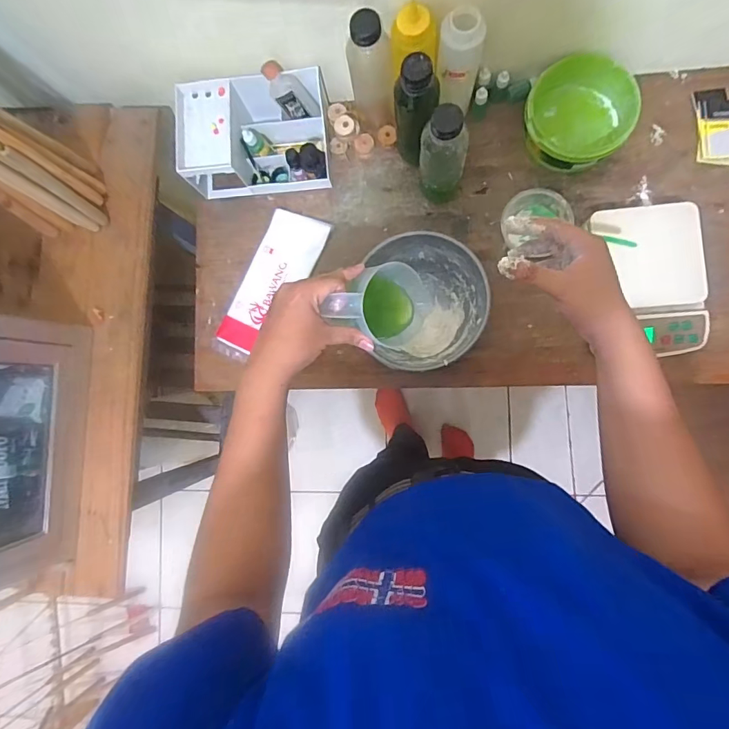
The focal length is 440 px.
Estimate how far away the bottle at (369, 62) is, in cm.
64.8
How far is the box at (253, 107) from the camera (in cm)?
71.6
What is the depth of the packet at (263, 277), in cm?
74.2
